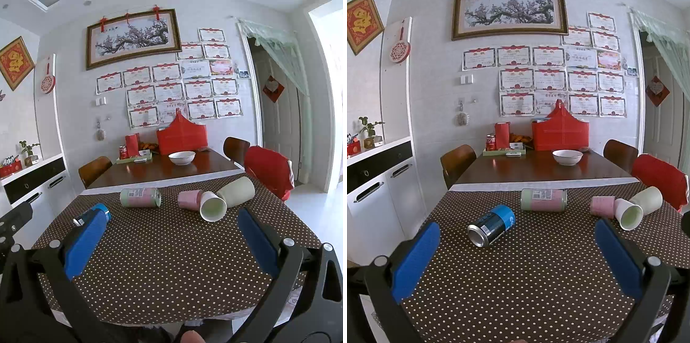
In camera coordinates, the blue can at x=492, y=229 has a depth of 42 centimeters.
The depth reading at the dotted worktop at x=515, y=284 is 32 centimeters.
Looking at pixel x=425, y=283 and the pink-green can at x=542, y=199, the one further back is the pink-green can at x=542, y=199.
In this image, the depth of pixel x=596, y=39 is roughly 126 centimeters.
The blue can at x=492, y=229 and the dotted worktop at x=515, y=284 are 14 centimeters apart.
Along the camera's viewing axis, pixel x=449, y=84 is 142 centimeters out.
